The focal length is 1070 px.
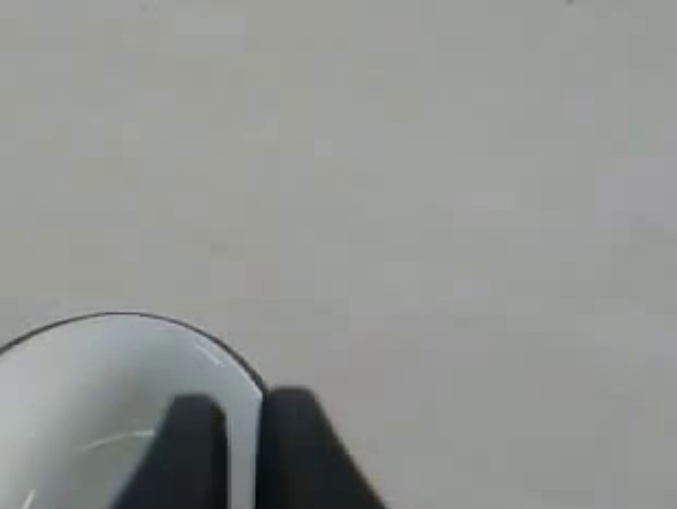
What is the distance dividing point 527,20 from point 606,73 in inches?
1.93

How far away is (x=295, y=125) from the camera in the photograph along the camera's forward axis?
495 millimetres

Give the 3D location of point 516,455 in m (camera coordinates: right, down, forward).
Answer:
(0.061, 0.069, 0.389)

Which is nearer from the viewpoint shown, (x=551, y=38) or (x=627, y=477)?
(x=627, y=477)

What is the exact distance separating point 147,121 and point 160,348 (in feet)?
0.624

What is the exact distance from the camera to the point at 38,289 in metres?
0.473

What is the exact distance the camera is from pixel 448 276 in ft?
1.422

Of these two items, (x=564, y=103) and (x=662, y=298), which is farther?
(x=564, y=103)

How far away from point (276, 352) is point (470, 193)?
105 mm

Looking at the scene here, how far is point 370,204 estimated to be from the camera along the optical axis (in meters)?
0.461

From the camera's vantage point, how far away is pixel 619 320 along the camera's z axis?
408mm

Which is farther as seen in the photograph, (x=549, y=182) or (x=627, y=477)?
(x=549, y=182)

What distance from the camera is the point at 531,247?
432mm

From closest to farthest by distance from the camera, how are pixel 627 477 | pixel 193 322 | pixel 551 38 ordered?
1. pixel 627 477
2. pixel 193 322
3. pixel 551 38

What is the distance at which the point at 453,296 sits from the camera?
428 millimetres

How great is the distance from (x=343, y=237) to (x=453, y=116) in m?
0.075

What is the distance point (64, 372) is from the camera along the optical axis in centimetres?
36.2

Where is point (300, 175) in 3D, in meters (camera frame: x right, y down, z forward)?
(-0.017, -0.035, 0.477)

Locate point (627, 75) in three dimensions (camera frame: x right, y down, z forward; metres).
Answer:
(0.122, -0.077, 0.468)

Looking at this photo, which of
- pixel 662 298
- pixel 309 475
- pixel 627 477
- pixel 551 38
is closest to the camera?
pixel 309 475

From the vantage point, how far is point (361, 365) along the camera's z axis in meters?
0.419

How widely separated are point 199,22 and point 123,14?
4.8 cm

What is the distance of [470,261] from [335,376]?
71 mm
